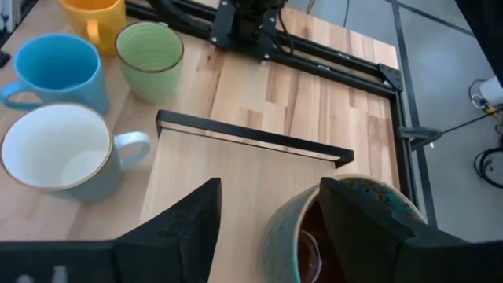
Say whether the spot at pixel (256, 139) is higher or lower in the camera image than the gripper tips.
In the camera image, the spot at pixel (256, 139) appears higher than the gripper tips.
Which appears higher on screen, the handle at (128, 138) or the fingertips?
In the frame, the handle at (128, 138) appears higher than the fingertips.
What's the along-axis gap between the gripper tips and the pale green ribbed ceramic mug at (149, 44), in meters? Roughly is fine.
Looks like 0.30 meters.
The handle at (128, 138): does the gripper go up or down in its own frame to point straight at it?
The gripper should go down.
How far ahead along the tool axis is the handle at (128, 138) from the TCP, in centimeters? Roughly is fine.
Something like 18 centimeters.
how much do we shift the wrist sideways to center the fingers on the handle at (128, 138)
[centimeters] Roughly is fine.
15 centimeters left, approximately.
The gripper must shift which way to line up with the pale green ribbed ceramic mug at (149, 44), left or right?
left
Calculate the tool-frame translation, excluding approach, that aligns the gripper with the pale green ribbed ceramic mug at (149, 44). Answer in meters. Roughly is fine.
You'd move 0.16 meters left and 0.06 meters up.
